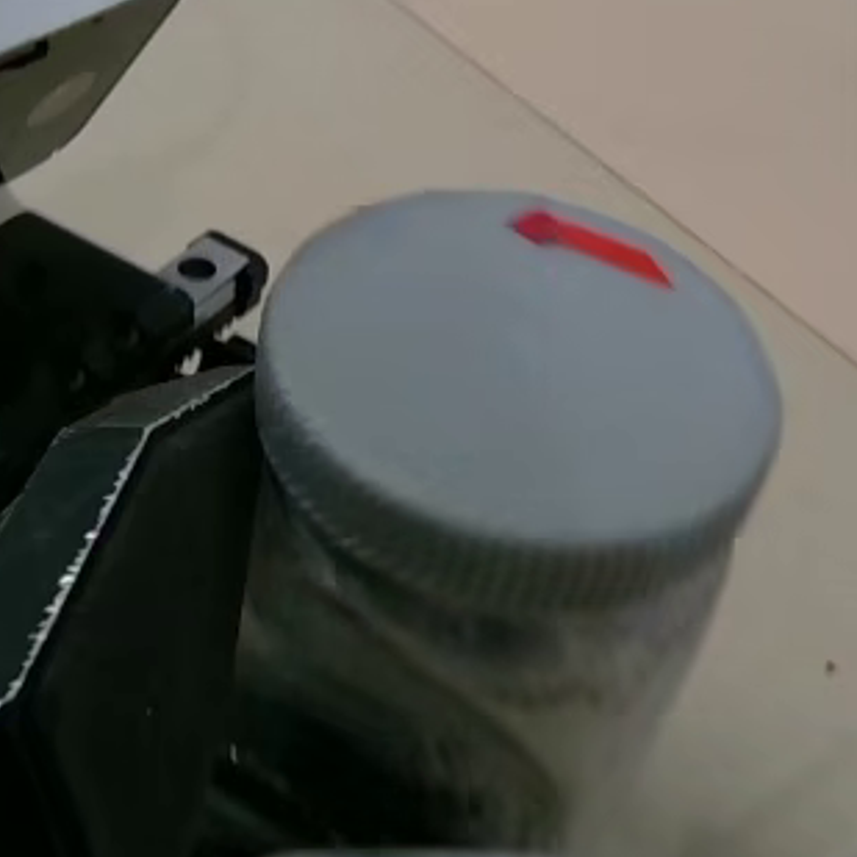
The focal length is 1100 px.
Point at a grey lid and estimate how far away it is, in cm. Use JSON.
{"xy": [517, 406], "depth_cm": 9.2}
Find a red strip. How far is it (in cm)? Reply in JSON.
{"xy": [536, 226], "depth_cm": 11.1}
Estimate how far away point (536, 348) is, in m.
0.096
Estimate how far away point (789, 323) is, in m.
0.362
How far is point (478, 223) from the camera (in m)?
0.105
